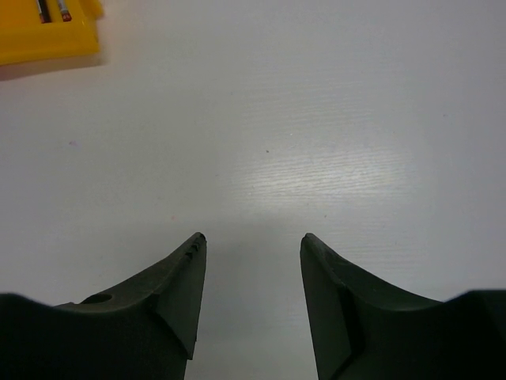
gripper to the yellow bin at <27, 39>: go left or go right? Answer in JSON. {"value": "left"}
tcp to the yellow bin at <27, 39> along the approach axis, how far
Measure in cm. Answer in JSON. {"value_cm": 21.1}
